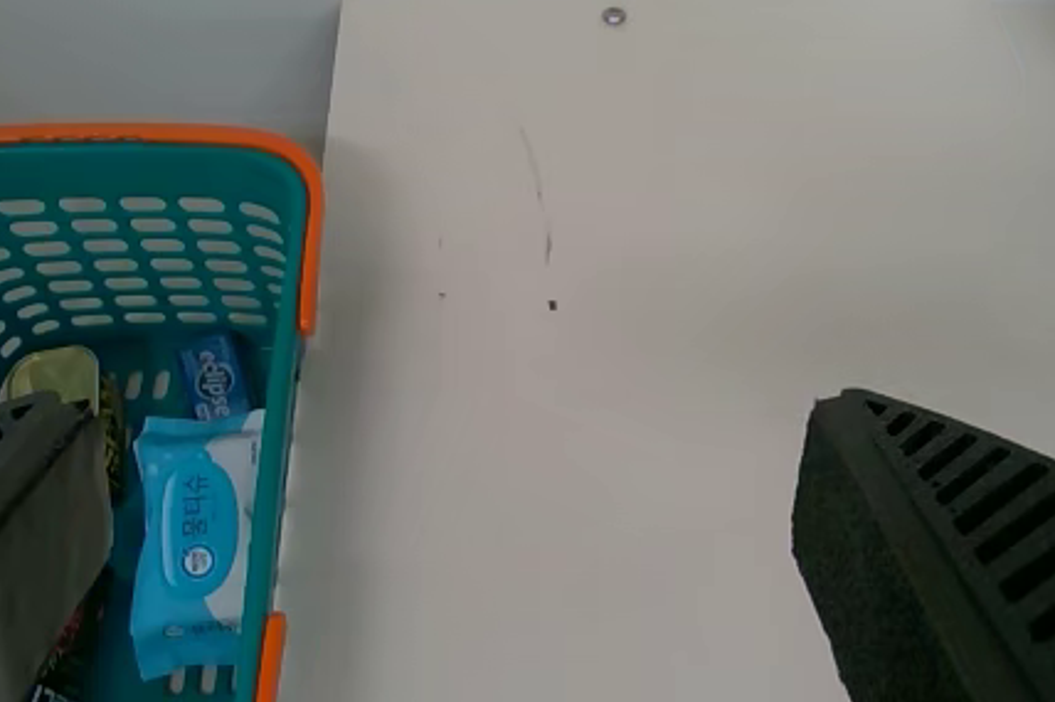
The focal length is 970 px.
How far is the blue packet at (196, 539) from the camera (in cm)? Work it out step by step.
Actual span ≈ 13.7 cm
Endpoints: (194, 664), (198, 423)
Span in pixels = √((198 − 194)² + (664 − 423)²) = 241 px
Depth = focal length × actual span / span in pixels = 970 × 13.7 / 241 = 55.1 cm
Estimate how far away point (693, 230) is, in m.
0.524
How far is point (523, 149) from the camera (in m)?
0.548
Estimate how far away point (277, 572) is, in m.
0.410
